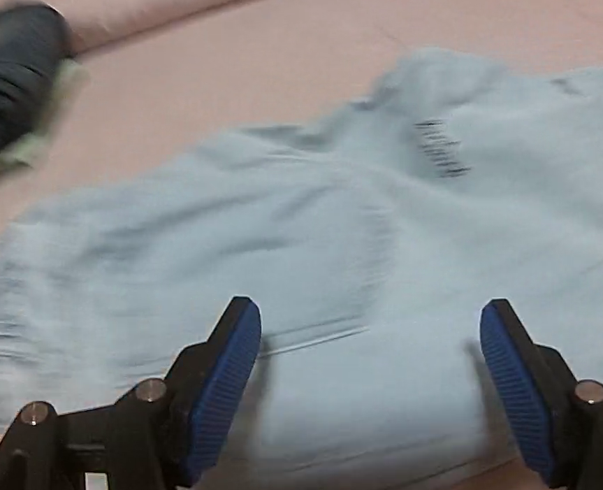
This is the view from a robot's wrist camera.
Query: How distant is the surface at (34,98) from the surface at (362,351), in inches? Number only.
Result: 13.0
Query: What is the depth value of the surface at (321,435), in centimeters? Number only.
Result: 12.5
